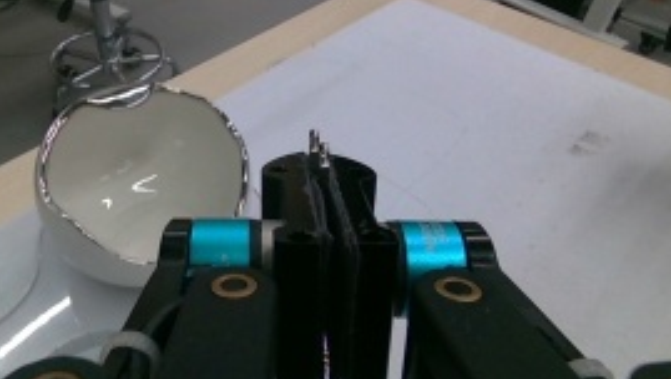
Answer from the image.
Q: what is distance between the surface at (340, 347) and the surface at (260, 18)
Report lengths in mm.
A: 2007 millimetres
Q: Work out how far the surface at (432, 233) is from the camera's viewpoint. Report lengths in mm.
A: 90 millimetres
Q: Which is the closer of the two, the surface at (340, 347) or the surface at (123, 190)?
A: the surface at (340, 347)
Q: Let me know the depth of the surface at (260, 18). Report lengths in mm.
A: 1964 millimetres
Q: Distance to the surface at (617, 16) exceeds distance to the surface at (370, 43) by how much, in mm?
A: 1389 millimetres
